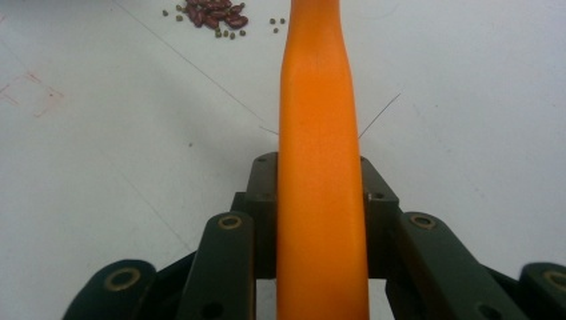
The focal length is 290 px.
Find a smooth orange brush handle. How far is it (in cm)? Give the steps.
Pixel: (321, 227)
Edge pixels: (279, 160), (359, 160)
Size in the image = 359 - 279 = 80 px
True size ≈ 2.2 cm
Distance from the camera = focal length * true size / size in the image = 290 * 2.2 / 80 = 8.0 cm
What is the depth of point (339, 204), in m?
0.075
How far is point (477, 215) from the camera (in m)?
0.180
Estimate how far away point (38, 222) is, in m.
0.173
